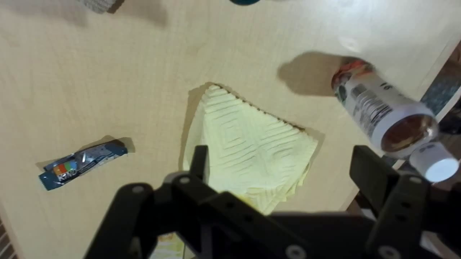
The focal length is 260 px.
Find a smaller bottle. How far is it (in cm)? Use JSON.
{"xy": [394, 119], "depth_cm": 28.2}
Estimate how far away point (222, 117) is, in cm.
39.6
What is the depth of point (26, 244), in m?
0.62
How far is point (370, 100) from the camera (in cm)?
31.7
